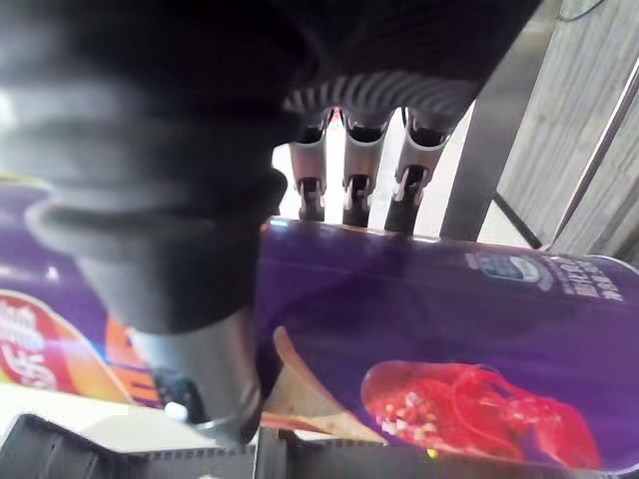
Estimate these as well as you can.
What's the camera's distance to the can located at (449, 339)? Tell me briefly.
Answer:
8.3 centimeters, roughly.
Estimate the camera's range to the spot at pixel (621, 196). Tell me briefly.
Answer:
Somewhere near 76.7 centimeters.
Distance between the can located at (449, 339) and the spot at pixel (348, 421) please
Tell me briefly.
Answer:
Looks like 3.7 centimeters.
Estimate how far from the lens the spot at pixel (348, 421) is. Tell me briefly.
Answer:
8.8 centimeters.
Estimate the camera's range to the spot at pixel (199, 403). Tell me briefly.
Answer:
Close to 7.1 centimeters.
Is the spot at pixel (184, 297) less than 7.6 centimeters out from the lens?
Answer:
yes
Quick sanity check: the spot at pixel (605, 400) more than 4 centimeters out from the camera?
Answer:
yes
